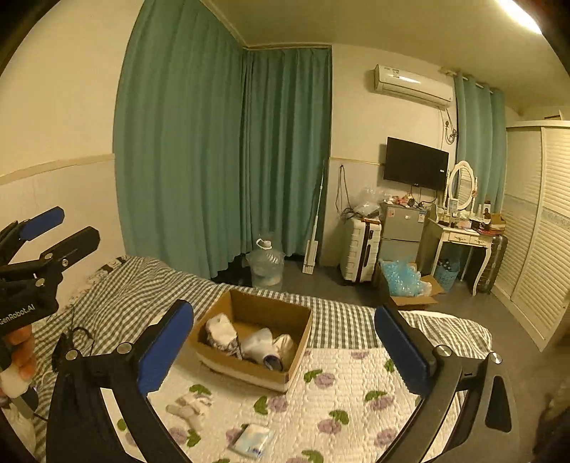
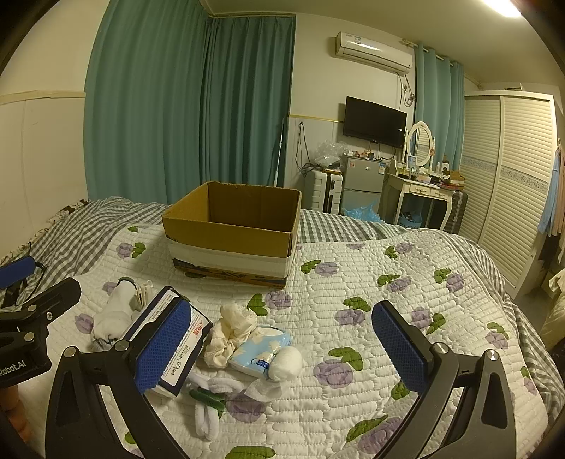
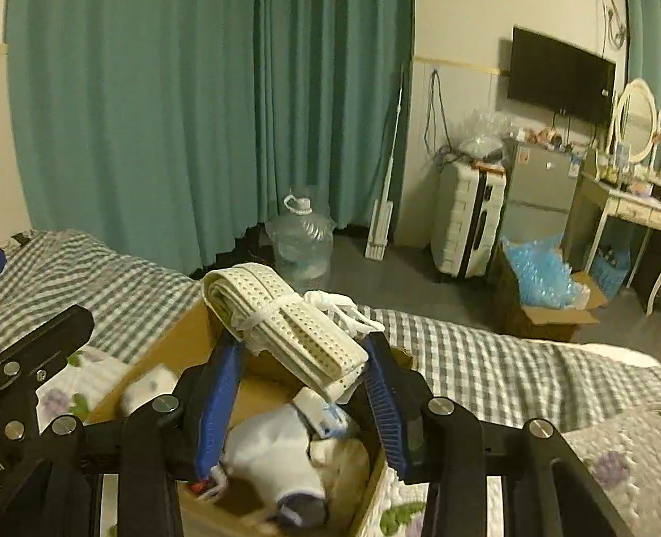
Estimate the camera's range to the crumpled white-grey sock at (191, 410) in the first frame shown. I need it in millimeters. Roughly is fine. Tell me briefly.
Around 328 mm.
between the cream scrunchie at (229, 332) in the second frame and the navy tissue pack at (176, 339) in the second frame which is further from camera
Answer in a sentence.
The cream scrunchie is further.
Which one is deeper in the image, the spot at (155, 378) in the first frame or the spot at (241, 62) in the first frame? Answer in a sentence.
The spot at (241, 62) in the first frame is the more distant one.
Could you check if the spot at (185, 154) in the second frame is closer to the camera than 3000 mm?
yes
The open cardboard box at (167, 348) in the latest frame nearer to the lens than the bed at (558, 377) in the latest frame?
yes
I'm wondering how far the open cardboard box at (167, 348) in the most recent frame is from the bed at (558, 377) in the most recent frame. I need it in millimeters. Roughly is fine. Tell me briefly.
Just about 475 mm.
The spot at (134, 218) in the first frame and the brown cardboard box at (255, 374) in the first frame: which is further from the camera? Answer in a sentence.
The spot at (134, 218) in the first frame is further.
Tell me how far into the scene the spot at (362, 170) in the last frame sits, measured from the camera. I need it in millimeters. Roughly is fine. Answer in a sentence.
The depth is 2058 mm.
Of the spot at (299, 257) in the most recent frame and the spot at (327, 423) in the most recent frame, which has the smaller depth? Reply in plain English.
Looks like the spot at (327, 423) in the most recent frame.
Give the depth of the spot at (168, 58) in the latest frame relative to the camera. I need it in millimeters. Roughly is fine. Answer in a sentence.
The spot at (168, 58) in the latest frame sits about 1050 mm away.
